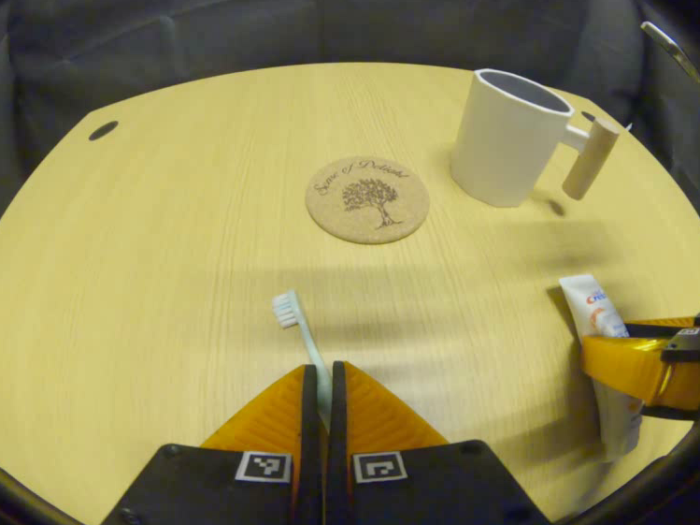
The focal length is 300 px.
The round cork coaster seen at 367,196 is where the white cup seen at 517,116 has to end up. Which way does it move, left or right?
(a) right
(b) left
(b) left
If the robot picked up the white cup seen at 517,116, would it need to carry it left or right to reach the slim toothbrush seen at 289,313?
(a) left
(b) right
(a) left
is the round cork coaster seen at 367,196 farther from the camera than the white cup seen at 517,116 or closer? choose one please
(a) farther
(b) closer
(a) farther
